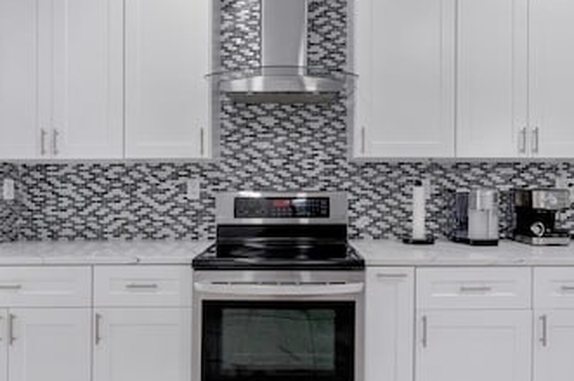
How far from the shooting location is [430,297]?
2.78m

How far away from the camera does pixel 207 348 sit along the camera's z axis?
2731 mm

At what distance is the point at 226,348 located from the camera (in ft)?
8.97

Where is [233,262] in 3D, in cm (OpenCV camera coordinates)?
(-23, 31, 273)

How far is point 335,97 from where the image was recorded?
338 centimetres

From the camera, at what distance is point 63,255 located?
9.56 feet

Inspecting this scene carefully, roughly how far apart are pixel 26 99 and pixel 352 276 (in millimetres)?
1856

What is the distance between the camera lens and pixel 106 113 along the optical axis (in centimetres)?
319

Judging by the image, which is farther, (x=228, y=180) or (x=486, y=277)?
(x=228, y=180)

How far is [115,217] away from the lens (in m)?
3.58

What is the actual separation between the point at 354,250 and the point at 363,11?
1188 mm

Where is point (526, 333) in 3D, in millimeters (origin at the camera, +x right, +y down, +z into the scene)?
(1059, 633, 2768)

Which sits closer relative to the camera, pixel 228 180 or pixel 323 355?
pixel 323 355

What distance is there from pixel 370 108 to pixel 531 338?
1.32 m

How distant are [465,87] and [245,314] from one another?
5.10ft

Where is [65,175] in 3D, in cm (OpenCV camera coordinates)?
(-124, -8, 359)

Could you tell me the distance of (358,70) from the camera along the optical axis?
3.15m

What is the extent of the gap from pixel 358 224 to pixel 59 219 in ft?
5.49

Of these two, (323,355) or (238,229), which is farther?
(238,229)

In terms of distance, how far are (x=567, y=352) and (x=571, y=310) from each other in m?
0.18

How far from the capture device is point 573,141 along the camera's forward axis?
3.13 metres
